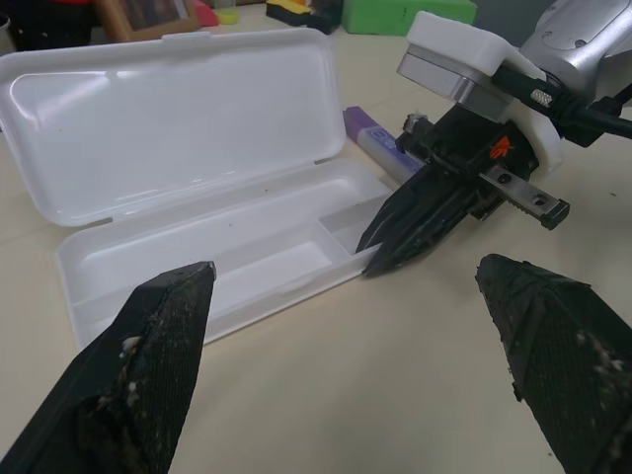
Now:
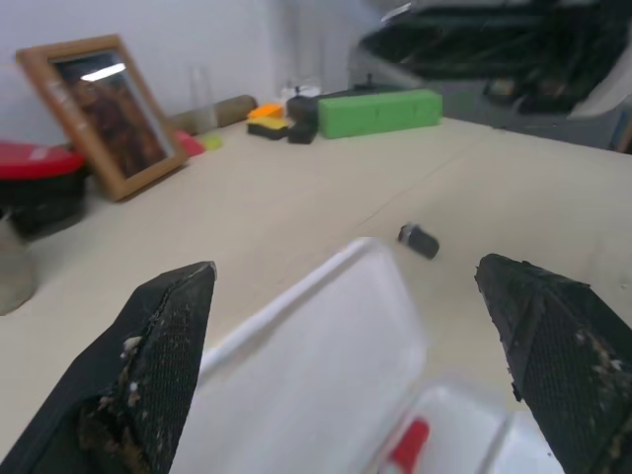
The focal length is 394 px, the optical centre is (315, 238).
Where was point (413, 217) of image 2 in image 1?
[422, 111]
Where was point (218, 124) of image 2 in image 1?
[237, 4]
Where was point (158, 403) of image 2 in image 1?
on the gripper
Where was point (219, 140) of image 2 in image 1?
[236, 16]
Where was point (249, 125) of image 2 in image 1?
[268, 5]
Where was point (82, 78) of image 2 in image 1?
out of view
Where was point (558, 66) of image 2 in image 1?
moved
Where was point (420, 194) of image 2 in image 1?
[433, 93]
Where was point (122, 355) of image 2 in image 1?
on the gripper
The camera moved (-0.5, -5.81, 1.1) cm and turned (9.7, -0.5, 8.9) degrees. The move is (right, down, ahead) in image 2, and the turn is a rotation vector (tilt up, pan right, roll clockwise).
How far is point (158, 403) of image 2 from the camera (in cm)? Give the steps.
Match in image 1: it moves with the camera, so can't triangulate
Estimated depth: about 6.6 cm
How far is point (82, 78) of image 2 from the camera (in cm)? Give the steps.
Match in image 1: out of view, so can't triangulate
Estimated depth: about 48.3 cm
